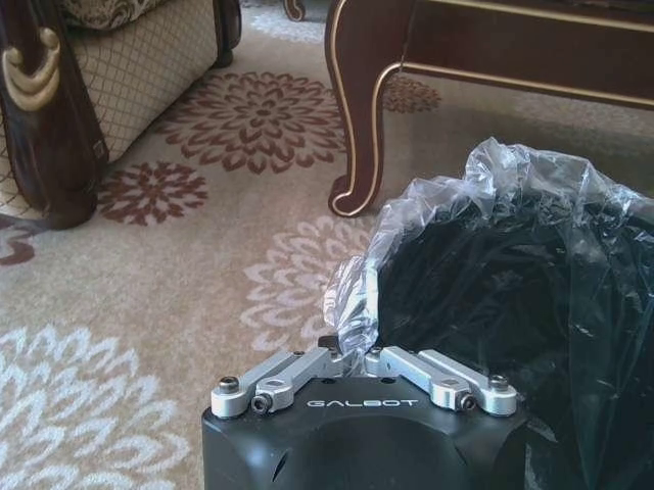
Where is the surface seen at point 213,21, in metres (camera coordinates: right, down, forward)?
(-0.330, -0.653, 1.142)

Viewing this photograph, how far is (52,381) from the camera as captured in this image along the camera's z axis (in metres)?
0.528

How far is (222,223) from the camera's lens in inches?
30.77

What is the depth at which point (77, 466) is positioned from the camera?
1.514 feet

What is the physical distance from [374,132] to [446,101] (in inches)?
28.65

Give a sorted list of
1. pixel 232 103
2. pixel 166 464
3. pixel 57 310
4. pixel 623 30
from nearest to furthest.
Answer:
pixel 166 464
pixel 623 30
pixel 57 310
pixel 232 103

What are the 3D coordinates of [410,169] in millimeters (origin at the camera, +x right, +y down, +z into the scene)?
(198, -195, 978)

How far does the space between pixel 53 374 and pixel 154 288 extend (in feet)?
0.587

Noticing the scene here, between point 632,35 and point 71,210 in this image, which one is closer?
point 632,35

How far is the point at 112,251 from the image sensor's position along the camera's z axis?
27.57 inches

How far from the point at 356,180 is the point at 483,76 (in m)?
0.276

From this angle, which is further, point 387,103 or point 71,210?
point 387,103

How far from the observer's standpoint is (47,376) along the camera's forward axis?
0.532 meters

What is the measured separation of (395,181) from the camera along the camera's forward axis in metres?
0.939

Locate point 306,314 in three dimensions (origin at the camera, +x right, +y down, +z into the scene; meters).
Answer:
(-0.036, 0.103, 0.644)

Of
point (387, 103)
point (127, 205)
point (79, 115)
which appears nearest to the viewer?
point (79, 115)

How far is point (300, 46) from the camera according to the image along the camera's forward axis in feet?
5.024

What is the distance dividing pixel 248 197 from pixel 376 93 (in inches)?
13.57

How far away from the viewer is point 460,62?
23.35 inches

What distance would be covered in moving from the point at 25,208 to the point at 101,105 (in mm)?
233

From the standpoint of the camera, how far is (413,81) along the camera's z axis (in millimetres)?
1384

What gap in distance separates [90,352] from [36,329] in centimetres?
9.6
